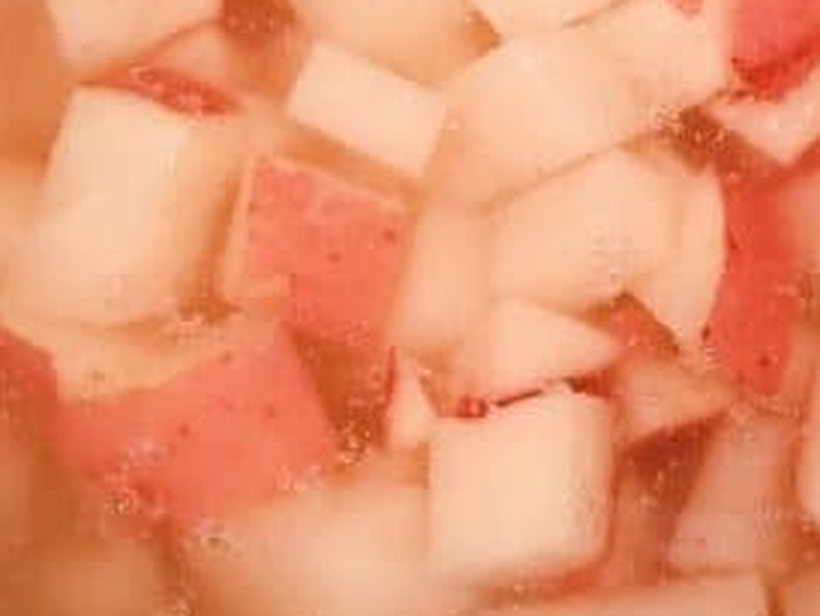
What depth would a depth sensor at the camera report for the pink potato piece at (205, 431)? 30.0cm.
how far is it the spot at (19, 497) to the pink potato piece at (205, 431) 1.9cm.
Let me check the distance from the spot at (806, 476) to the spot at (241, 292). 5.6cm.
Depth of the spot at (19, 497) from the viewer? 30.2cm.
